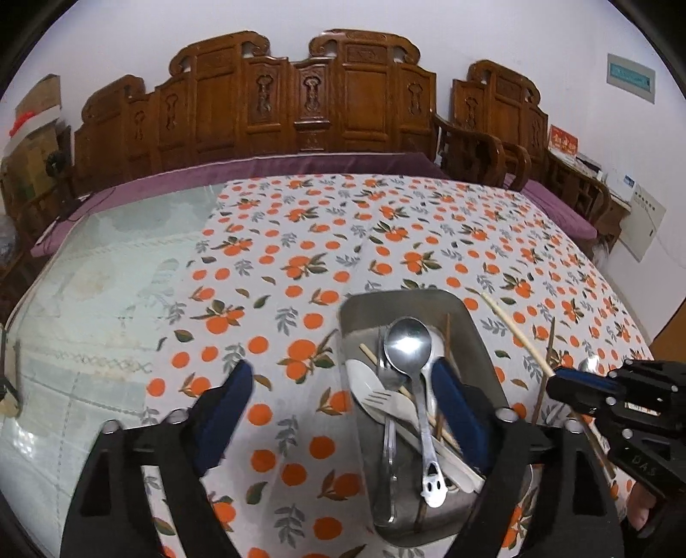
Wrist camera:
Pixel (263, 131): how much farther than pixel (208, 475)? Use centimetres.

84.8

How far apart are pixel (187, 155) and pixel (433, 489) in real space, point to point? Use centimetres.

144.0

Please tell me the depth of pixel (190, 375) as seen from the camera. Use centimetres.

22.3

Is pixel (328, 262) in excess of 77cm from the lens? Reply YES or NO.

NO

